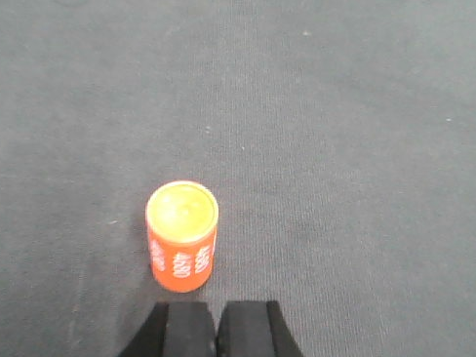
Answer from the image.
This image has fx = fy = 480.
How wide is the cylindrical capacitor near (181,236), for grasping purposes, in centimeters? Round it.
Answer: 4 cm
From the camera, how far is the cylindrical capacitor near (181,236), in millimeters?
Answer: 292 mm
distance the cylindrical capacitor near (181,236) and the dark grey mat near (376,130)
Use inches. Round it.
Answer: 10 in
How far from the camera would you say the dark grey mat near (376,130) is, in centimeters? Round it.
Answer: 45 cm
